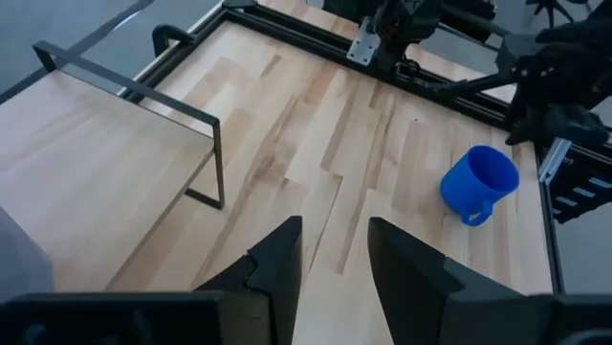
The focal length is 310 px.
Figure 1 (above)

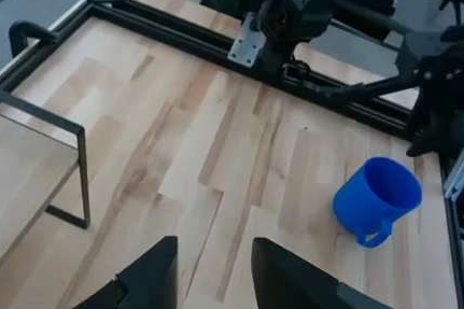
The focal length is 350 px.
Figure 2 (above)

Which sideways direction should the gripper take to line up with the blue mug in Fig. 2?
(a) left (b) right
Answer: (b)
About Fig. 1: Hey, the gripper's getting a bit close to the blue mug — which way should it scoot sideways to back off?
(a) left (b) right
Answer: (a)
